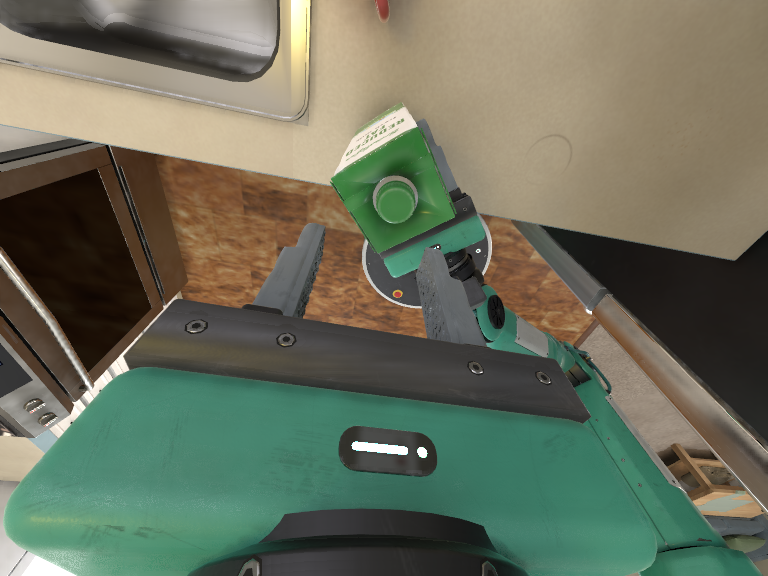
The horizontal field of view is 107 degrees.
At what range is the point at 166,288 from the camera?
55.73 inches

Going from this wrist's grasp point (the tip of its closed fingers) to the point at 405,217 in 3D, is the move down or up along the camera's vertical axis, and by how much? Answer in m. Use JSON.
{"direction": "up", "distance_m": 0.027}

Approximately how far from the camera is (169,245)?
139.0cm

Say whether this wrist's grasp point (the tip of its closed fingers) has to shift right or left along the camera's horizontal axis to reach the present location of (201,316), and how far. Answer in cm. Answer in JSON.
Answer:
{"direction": "left", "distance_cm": 3.9}

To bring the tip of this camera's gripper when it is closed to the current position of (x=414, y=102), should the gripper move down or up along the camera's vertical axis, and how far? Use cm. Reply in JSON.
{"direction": "up", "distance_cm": 22.5}

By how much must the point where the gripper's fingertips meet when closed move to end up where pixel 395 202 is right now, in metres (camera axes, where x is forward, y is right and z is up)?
(0.024, 0.014, 0.035)

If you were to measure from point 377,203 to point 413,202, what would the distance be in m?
0.024

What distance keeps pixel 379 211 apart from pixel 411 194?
0.078ft

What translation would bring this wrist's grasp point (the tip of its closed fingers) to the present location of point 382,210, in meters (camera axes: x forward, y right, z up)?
(0.027, 0.005, 0.031)

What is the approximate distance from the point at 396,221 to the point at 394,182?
25 mm

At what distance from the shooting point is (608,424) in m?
0.443

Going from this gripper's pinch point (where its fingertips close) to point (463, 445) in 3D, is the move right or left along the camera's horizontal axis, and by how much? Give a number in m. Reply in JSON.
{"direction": "right", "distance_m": 0.022}

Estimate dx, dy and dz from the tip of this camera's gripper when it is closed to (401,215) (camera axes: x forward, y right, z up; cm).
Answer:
(3.0, 1.8, 2.8)

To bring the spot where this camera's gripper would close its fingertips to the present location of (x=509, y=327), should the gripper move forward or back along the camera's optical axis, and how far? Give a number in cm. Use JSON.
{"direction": "forward", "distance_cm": 19.9}

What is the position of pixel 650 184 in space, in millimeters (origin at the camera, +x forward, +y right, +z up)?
(444, 414, 161)

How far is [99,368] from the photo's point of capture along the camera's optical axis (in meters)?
1.087

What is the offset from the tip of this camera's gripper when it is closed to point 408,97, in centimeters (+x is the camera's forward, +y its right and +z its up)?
(21.2, 3.8, 23.0)

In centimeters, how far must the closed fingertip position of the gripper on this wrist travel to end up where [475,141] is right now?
33.7

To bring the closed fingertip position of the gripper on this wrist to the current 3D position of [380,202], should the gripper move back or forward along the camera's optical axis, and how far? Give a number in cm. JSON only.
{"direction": "forward", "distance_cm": 2.4}

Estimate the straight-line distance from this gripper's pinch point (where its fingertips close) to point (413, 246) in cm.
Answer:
15.3
